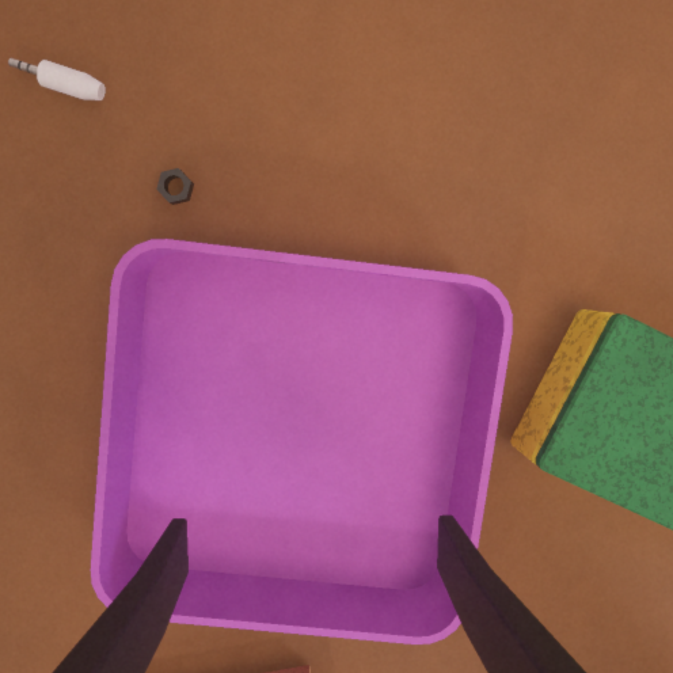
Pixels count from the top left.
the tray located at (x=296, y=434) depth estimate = 9.1 inches
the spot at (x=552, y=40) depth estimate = 8.6 inches
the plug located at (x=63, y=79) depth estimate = 7.9 inches
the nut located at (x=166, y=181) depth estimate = 8.3 inches
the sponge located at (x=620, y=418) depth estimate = 8.2 inches
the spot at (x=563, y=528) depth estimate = 9.7 inches
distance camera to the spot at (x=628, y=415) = 8.2 inches
